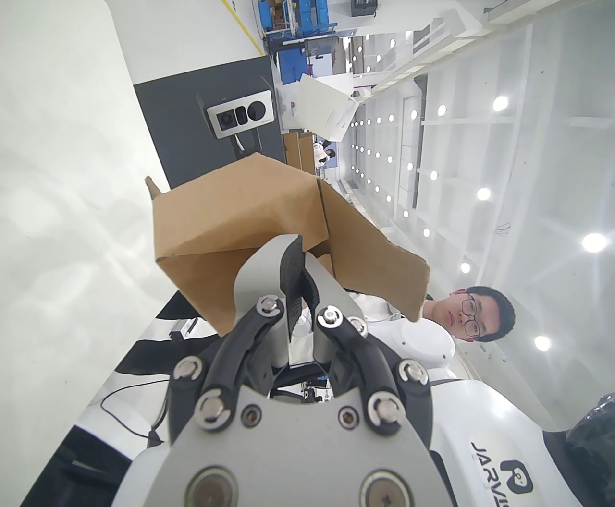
Is distance camera to the carton at <230, 216> smaller than 300 mm?
Yes
Estimate the distance that separates the carton at <230, 216> and the point at <381, 56>. In millimeters, please.
~8306 mm
depth of the point at <381, 56>
In millimeters, please.
~5976 mm
100 mm: is the point at <318, 216> farther than that from the camera?
Yes
Need to know the nearer one: the point at <467, 429> or the point at <206, 464>.
The point at <206, 464>
Say the depth of the point at <80, 154>. In millimeters, please.
~335 mm
I'd like to know which is nearer the camera: the point at <91, 394> or the point at <237, 40>.
The point at <91, 394>
